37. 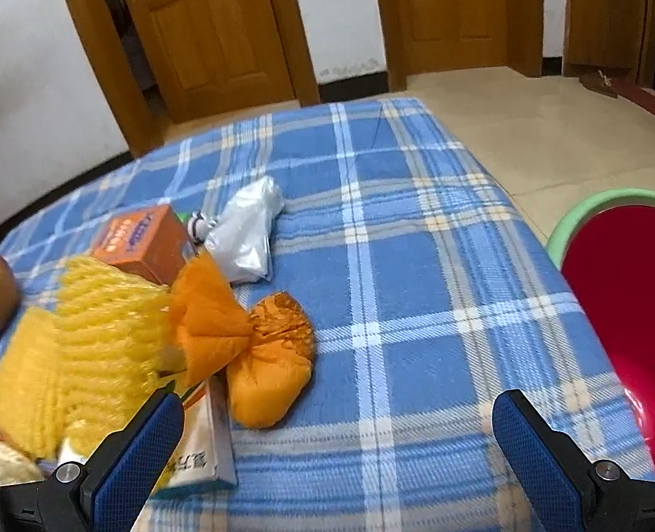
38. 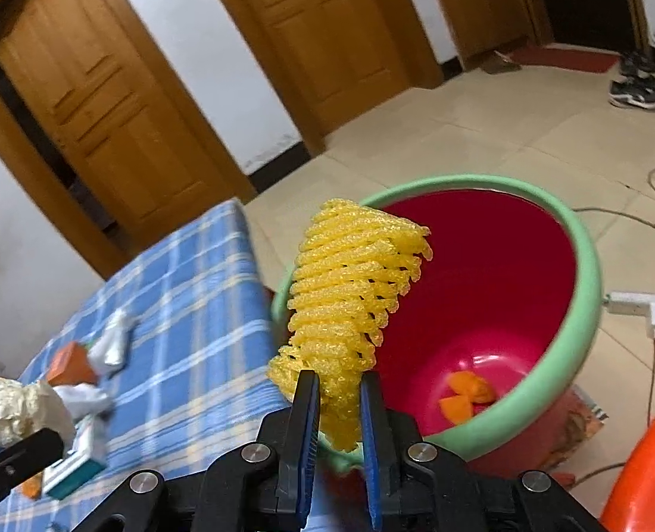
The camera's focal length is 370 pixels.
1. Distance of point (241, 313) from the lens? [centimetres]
Approx. 28.1 centimeters.
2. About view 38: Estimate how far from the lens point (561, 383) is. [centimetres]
Approx. 14.1 centimeters.
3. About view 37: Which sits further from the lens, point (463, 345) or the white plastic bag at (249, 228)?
The white plastic bag at (249, 228).
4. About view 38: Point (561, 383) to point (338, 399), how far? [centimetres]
Approx. 11.1 centimeters.
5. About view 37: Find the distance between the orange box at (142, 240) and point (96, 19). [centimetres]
Approx. 178.4 centimeters.
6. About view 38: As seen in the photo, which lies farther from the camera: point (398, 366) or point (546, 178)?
Point (546, 178).
